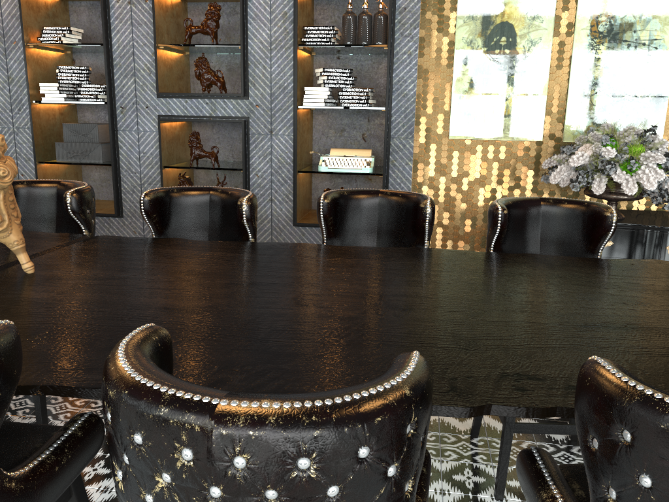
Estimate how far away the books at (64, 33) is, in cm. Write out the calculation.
Edge pixels: (42, 30), (81, 33)
Actual size ≈ 32.7 cm
Size in the image = √((81 - 42)² + (33 - 30)²) = 39 px
Focal length ≈ 580 px
Depth = focal length · actual size / size in the image = 580 · 32.7 / 39 = 486.3 cm
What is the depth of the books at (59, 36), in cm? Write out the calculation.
Edge pixels: (37, 37), (81, 37)
Actual size ≈ 35.8 cm
Size in the image = 81 - 37 = 44 px
Depth = focal length · actual size / size in the image = 580 · 35.8 / 44 = 471.9 cm
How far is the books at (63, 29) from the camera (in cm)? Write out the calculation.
Edge pixels: (42, 29), (83, 30)
Actual size ≈ 33.3 cm
Size in the image = √((83 - 42)² + (30 - 29)²) = 41 px
Depth = focal length · actual size / size in the image = 580 · 33.3 / 41 = 471.1 cm
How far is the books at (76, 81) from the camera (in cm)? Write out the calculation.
Edge pixels: (58, 80), (90, 81)
Actual size ≈ 26.5 cm
Size in the image = √((90 - 58)² + (81 - 80)²) = 32 px
Depth = focal length · actual size / size in the image = 580 · 26.5 / 32 = 480.3 cm
